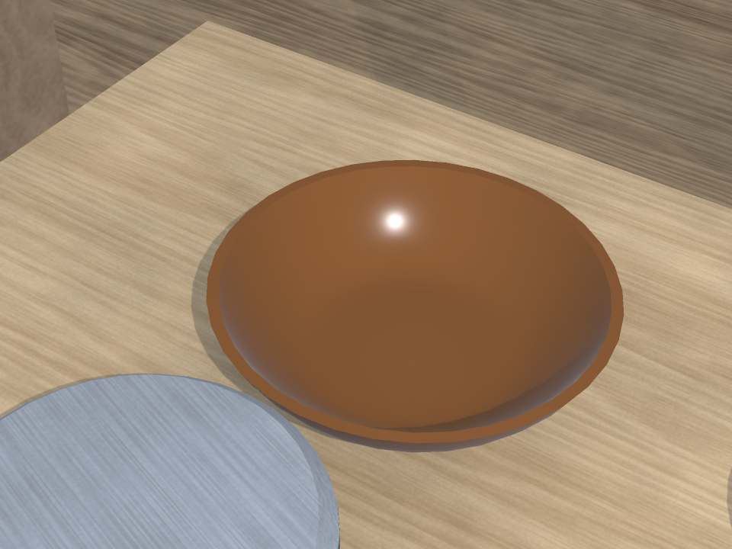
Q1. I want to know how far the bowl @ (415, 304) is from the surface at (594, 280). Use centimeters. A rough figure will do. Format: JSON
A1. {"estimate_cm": 5}

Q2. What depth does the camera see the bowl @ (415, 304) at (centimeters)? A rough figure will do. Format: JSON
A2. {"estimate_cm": 33}

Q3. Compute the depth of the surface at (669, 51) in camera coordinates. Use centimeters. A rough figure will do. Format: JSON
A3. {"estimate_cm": 170}

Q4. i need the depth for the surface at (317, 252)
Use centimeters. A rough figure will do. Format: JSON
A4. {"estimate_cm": 33}

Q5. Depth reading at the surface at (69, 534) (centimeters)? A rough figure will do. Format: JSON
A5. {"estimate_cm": 23}

